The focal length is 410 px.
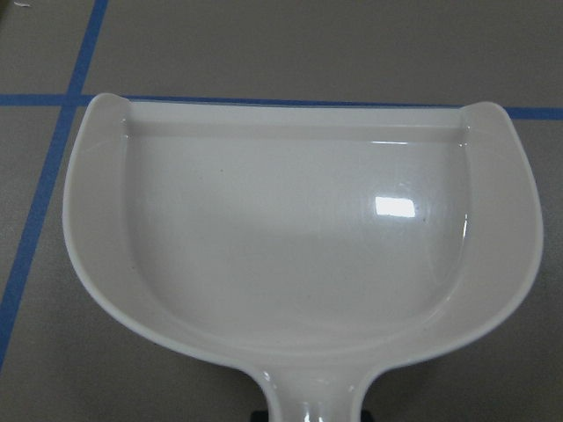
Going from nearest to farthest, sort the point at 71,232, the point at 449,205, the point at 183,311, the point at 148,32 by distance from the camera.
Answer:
the point at 71,232
the point at 183,311
the point at 449,205
the point at 148,32

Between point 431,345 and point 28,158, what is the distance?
250 mm

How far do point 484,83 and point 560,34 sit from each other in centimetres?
8.3

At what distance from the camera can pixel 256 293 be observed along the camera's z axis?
0.214 metres

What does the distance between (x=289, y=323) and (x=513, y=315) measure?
0.118 meters

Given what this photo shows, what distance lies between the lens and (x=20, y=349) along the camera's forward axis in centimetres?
20.5

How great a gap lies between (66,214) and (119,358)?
0.247ft

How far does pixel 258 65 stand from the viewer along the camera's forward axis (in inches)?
11.19

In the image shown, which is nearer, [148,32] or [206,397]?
[206,397]

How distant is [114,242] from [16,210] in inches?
2.86

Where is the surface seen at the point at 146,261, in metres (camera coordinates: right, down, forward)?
(-0.072, 0.026, 0.218)

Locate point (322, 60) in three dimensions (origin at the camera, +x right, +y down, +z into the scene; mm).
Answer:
(28, -107, 286)

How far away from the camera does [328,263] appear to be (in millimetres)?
221

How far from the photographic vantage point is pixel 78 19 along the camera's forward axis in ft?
0.993

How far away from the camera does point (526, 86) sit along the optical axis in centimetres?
27.9

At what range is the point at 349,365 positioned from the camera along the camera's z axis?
0.544ft

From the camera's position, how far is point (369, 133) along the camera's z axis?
0.811 ft

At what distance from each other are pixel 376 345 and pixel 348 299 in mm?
27

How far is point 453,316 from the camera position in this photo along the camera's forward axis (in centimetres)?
19.7

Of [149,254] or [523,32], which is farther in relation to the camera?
[523,32]

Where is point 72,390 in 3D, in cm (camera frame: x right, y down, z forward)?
(-10.1, 8.6, 19.7)

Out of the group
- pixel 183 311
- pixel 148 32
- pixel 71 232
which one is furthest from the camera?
pixel 148 32

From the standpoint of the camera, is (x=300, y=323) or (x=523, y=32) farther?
(x=523, y=32)
